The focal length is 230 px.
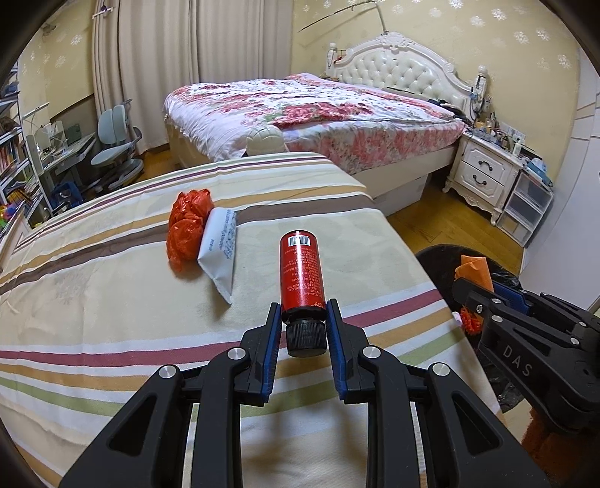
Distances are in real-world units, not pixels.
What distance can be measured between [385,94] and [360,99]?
60.9 centimetres

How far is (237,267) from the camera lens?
0.189 meters

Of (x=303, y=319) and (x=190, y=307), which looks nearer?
(x=303, y=319)

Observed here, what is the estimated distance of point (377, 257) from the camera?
202 millimetres

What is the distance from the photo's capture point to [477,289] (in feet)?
0.389

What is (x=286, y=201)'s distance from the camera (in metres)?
0.262

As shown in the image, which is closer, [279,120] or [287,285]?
[287,285]

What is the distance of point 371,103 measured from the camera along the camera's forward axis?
0.932 meters

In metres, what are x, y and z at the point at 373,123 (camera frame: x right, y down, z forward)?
(0.265, -0.439, 0.730)

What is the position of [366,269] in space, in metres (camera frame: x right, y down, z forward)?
(0.057, 0.021, 0.191)

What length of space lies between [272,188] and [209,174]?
4.58 inches

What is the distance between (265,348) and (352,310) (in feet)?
0.314

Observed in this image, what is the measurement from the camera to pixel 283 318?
11.1cm

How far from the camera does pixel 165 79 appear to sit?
1.680 metres

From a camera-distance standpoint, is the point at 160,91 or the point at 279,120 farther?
the point at 160,91

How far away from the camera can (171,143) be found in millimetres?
1724

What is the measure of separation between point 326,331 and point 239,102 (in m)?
0.969

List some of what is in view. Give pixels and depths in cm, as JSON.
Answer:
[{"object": "crumpled red bag", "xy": [187, 229], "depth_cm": 17.1}, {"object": "red bottle", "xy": [302, 274], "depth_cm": 11.7}, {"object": "floral bed", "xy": [319, 113], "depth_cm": 61.3}, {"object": "white nightstand", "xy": [484, 173], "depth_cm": 121.1}, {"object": "striped bedspread", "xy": [112, 301], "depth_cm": 15.4}, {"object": "white packet", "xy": [221, 252], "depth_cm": 17.0}]
